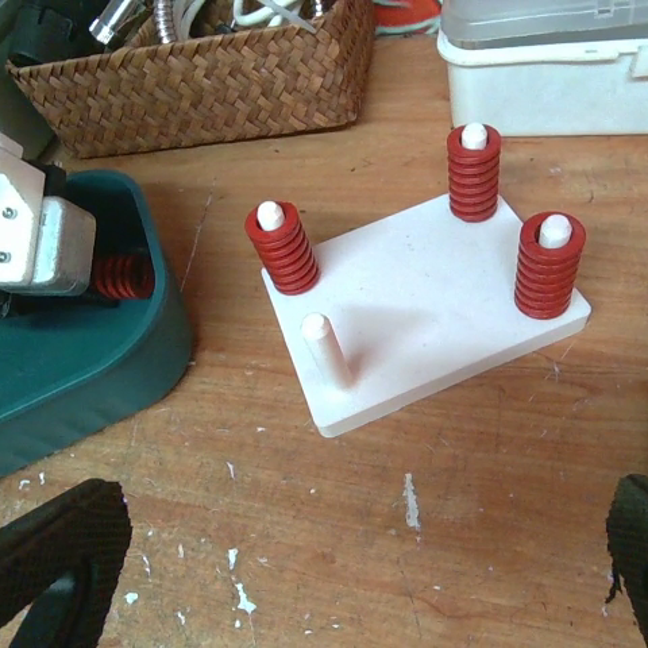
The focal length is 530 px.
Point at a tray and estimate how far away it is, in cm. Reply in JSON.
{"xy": [57, 392], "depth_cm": 24.1}
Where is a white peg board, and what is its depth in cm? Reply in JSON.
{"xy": [434, 309], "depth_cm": 29.6}
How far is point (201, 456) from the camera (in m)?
0.28
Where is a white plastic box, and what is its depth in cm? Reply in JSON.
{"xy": [612, 66], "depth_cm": 32.0}
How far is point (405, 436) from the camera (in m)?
0.27
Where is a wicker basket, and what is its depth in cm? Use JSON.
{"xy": [204, 66], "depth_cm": 37.1}
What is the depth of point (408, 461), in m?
0.27
